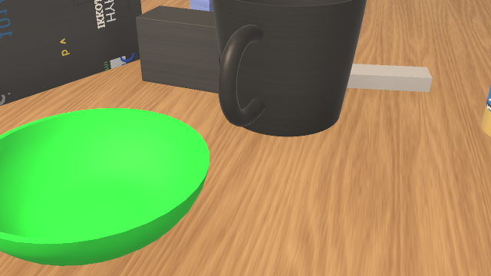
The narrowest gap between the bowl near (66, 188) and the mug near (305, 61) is 0.022 m.
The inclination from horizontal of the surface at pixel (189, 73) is 90°.
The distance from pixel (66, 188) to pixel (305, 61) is 0.148 m.
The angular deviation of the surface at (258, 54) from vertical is 6°.
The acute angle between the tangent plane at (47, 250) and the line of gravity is 14°.
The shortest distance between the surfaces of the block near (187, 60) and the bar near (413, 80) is 0.078 m.
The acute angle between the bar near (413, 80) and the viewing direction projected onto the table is 83°.
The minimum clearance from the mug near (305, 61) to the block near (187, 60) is 0.008 m.
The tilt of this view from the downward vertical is 61°.
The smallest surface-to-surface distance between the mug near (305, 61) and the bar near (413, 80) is 0.018 m.
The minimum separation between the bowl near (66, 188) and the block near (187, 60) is 0.101 m.
